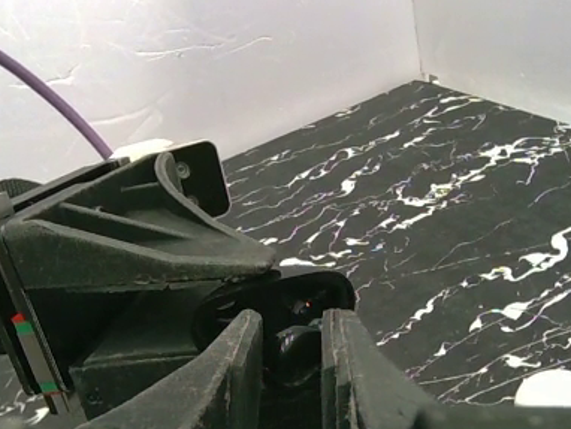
The depth of the spot at (115,54) exceeds that of the spot at (218,278) by 19.2 in.
The spot at (115,54) and the spot at (514,242) sit about 18.0 in from each other.
The direct distance between the spot at (507,102) and the spot at (523,362) works out to 16.8 in.
